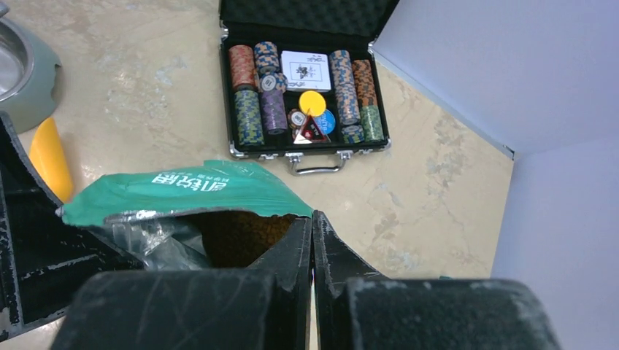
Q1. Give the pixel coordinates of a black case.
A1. (303, 87)

